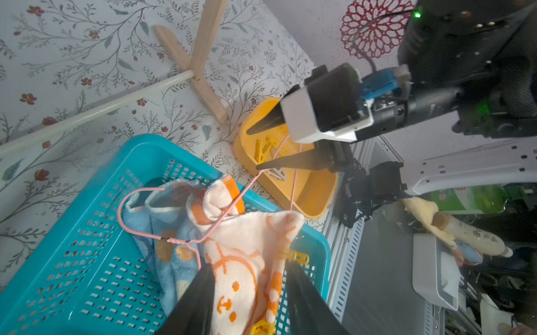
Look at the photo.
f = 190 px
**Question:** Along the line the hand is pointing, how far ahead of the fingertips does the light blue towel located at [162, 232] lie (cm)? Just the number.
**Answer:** 13.1

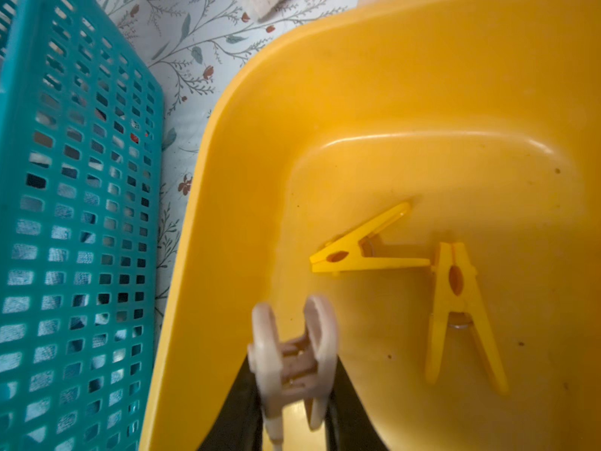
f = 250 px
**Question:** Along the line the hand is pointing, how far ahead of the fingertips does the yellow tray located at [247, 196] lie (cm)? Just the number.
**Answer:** 6.0

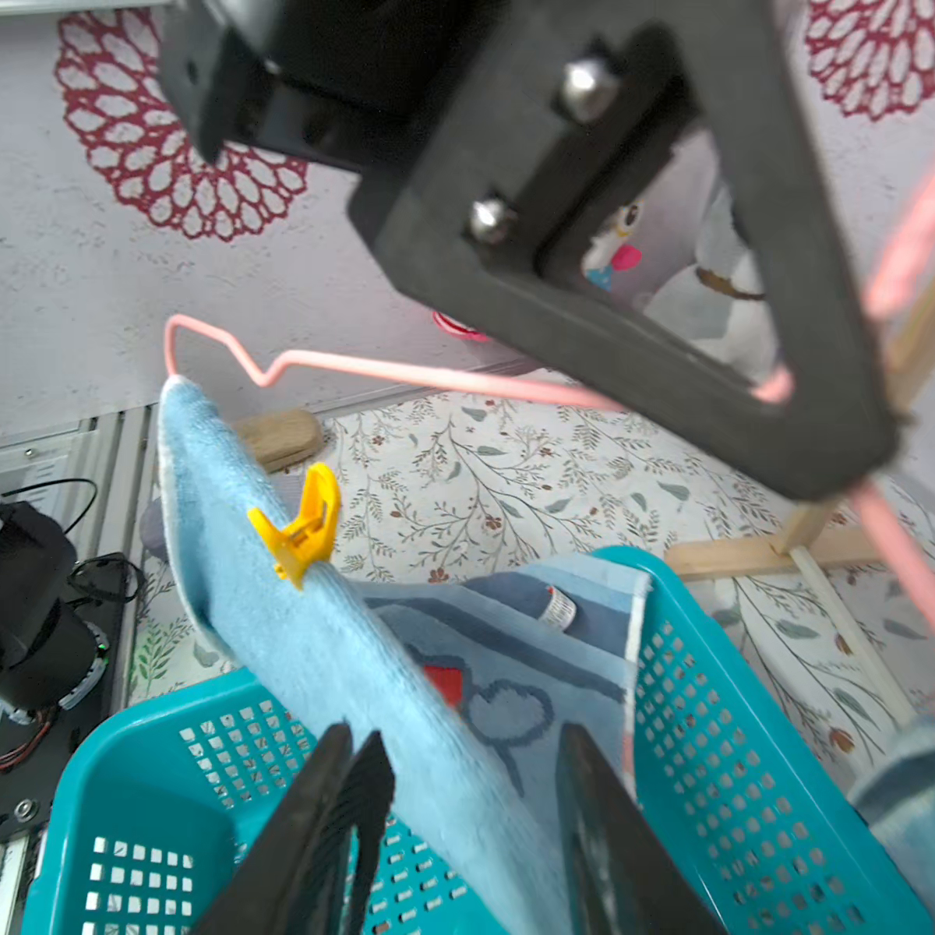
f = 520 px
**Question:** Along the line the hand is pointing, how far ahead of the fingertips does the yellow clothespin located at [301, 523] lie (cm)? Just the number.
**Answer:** 7.2

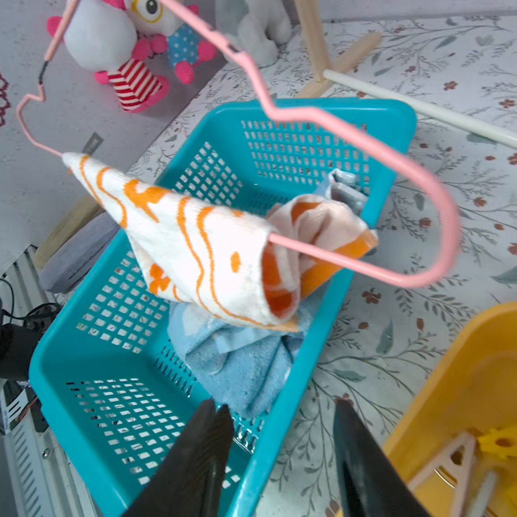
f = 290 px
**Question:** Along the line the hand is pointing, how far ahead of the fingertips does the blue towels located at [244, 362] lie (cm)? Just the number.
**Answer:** 13.2

